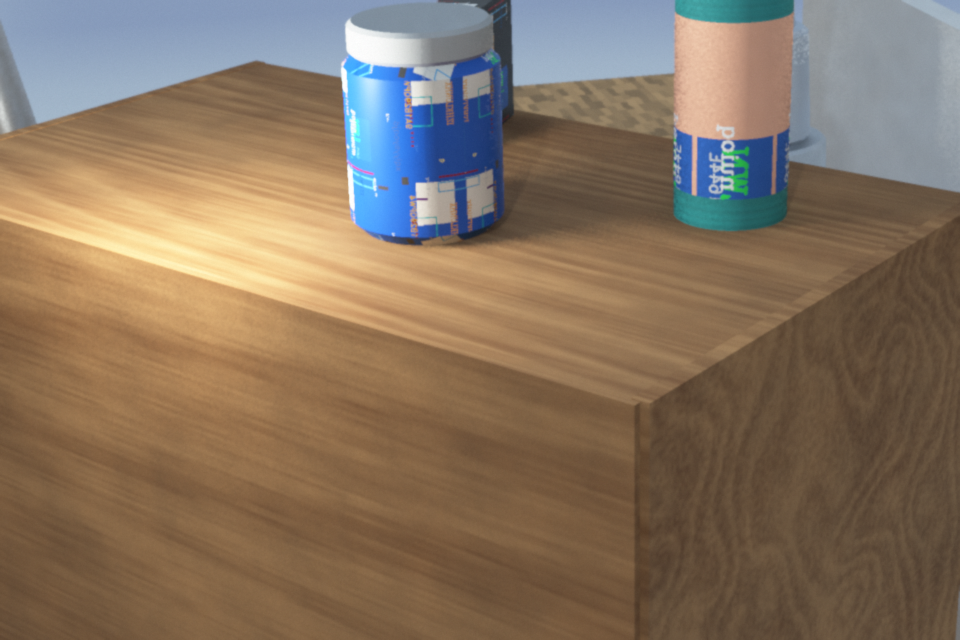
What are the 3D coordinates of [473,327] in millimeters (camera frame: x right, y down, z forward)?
(-3, 3, 726)

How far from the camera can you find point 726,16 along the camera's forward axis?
2.582ft

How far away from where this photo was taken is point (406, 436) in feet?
2.416

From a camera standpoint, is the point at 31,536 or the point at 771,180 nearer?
the point at 771,180

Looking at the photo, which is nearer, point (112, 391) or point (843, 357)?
point (843, 357)

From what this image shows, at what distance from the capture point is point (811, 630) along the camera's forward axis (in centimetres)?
80.4

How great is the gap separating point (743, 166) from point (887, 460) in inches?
5.93

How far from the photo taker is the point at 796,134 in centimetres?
113.3

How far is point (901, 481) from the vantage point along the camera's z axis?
2.776 ft

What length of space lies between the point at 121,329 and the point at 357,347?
154mm

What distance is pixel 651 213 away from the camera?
849mm

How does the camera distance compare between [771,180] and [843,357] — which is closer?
[843,357]

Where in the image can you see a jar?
(423, 122)

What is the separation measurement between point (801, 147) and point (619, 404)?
0.517 meters

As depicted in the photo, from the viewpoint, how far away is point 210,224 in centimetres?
85.5

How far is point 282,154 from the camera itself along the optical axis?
37.69 inches

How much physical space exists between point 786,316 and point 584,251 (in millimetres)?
114

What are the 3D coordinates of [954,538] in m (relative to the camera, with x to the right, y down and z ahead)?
(0.240, 0.110, 0.914)
